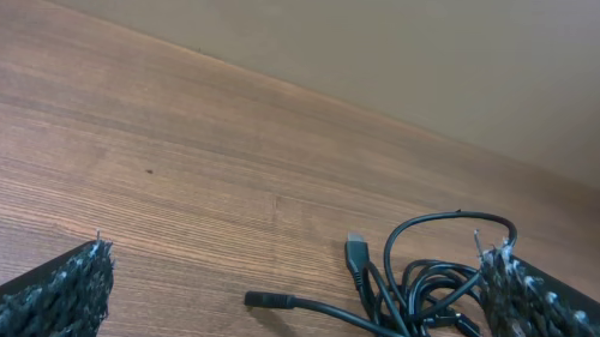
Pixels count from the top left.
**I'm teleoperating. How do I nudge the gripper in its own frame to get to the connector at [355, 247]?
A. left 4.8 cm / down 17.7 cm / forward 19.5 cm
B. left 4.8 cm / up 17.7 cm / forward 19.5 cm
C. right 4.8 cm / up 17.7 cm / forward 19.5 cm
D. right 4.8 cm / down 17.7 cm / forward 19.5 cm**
D

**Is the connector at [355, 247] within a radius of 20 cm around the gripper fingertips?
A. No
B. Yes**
A

